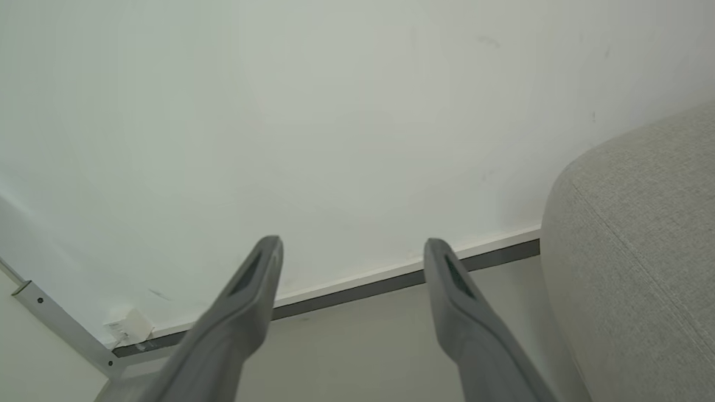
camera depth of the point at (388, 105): 24.5in.
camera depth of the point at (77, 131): 27.5in.
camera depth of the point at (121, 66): 24.7in.
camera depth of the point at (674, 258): 9.7in.
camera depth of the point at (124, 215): 31.0in.
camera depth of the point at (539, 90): 23.1in.
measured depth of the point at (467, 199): 27.5in.
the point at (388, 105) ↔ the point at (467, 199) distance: 9.4in.
